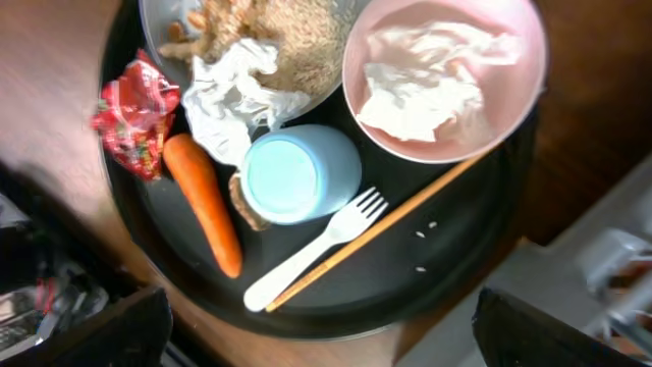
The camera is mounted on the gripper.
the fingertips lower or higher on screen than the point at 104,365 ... higher
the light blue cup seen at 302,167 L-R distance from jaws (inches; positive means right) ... -0.5
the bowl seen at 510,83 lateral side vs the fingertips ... right
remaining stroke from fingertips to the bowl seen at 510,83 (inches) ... 5.8
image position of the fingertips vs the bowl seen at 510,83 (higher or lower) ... lower
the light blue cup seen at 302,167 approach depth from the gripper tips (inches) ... 4.4
